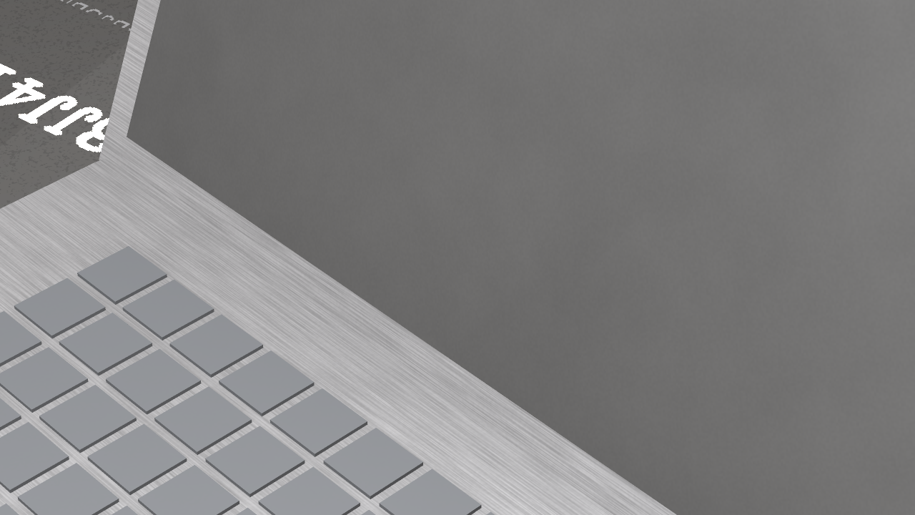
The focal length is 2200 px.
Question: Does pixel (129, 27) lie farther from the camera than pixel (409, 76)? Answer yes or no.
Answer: Yes

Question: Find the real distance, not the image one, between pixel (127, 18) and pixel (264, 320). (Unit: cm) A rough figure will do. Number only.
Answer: 17

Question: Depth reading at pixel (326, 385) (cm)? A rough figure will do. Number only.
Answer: 52

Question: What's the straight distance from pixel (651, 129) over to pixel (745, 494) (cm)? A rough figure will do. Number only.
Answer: 8

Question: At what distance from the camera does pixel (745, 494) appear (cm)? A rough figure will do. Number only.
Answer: 46

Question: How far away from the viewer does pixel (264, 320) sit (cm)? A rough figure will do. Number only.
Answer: 54

